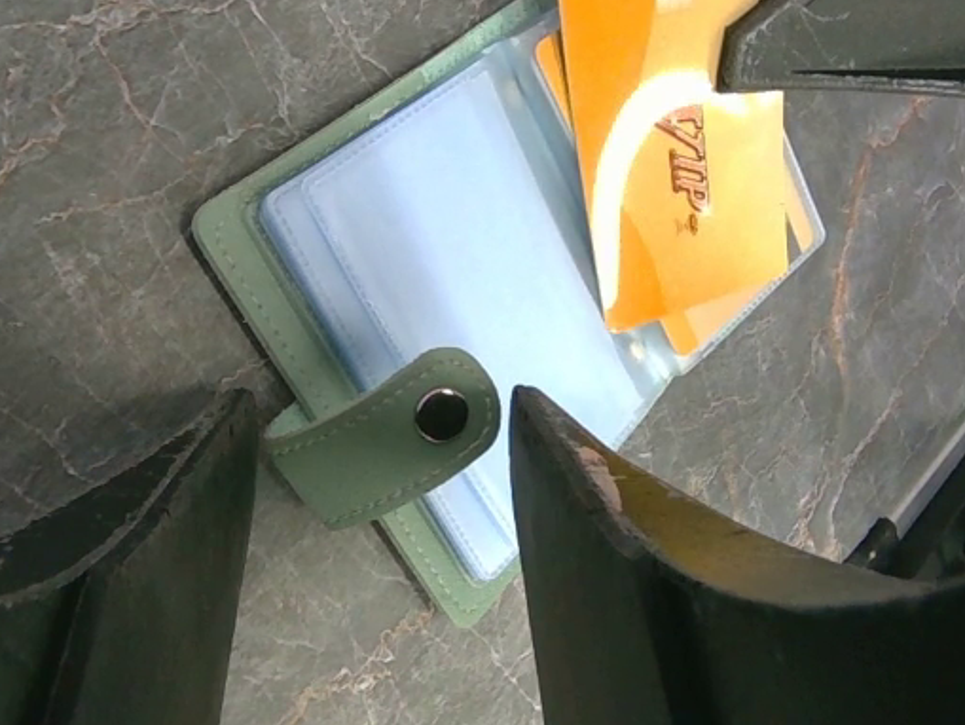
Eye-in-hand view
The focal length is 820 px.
How far do I need to slide sideways to line up with the orange VIP card at (681, 143), in cm? right: 7.0 centimetres
How far must I push the gripper forward so the fingertips line up with the orange VIP card at (681, 143), in cm? 6.8 centimetres
Checking alignment with the metal snap: does the arm go left or right? right
How far away does the metal snap sit from the point where this was shot, in cm? 14.4 centimetres
